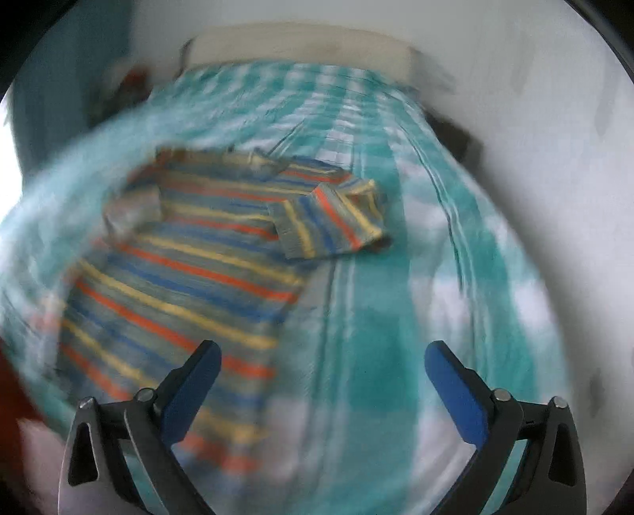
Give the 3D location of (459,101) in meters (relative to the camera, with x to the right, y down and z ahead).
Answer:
(1.083, -1.329, 1.304)

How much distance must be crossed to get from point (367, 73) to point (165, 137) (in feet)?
4.136

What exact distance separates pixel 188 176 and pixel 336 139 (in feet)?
1.285

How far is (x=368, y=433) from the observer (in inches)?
6.59

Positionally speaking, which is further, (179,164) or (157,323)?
(179,164)

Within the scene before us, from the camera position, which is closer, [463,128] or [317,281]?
[317,281]

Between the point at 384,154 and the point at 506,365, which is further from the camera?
the point at 384,154

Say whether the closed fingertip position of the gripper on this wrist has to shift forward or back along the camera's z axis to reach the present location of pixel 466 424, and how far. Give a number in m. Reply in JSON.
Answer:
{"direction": "back", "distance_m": 0.064}

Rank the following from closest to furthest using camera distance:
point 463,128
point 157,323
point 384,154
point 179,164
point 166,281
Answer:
1. point 157,323
2. point 166,281
3. point 179,164
4. point 384,154
5. point 463,128

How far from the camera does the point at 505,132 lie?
1.053m

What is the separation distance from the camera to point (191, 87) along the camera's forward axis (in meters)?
1.033

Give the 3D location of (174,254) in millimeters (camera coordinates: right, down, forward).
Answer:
(-174, -21, 254)

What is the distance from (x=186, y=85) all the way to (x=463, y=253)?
1729mm

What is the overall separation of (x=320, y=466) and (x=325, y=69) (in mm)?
1655

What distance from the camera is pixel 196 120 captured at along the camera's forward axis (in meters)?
0.648

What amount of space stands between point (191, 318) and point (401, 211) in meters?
0.330

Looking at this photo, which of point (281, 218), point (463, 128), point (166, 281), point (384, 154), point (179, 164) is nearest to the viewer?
point (166, 281)

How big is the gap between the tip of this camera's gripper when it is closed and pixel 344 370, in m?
0.090

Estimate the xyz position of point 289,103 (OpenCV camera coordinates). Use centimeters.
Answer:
(-13.3, -73.5, 86.9)

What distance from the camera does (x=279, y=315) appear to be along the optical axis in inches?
8.89

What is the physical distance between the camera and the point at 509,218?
1.112m

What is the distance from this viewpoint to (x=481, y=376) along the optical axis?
0.202 m

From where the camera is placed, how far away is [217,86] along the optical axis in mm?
1036

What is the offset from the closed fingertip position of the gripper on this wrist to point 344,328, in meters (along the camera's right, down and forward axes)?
(0.022, 0.017, 0.100)

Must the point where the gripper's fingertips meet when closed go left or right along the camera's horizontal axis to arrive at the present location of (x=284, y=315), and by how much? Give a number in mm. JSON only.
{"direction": "left", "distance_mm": 35}

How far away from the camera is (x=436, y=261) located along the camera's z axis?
0.993 ft

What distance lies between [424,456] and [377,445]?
1.89 inches
